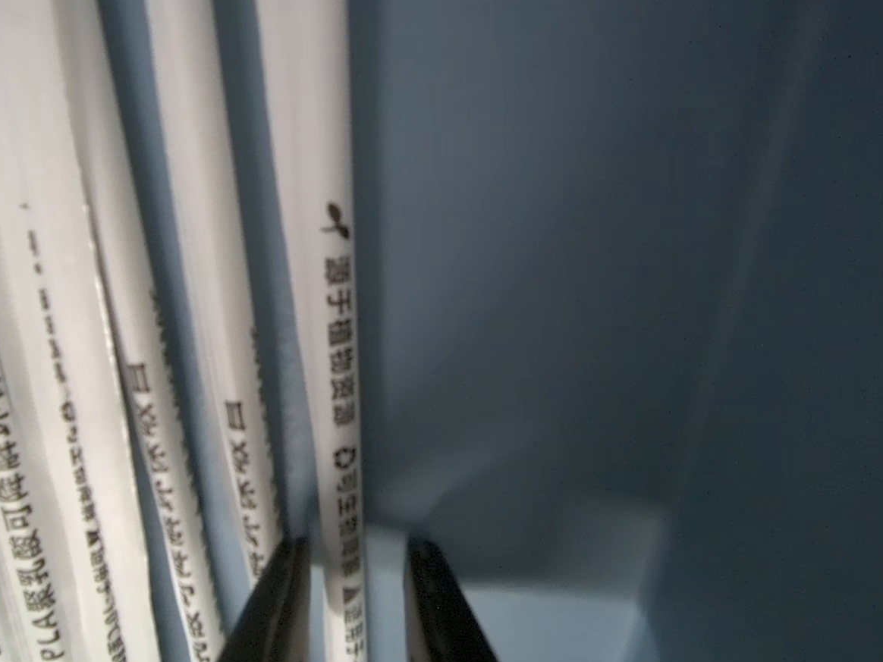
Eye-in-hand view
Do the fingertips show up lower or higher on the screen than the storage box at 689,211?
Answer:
The fingertips are lower in the picture.
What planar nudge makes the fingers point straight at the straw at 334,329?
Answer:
Shift 0.6 cm to the left and 4.7 cm up.
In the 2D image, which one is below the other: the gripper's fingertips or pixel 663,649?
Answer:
Pixel 663,649 appears below the gripper's fingertips in the 2D image.
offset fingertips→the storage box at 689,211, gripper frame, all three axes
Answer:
The fingertips need to go 4.1 cm to the right, 6.5 cm up and 0.1 cm forward.
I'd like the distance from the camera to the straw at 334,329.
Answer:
Approximately 7.6 cm.
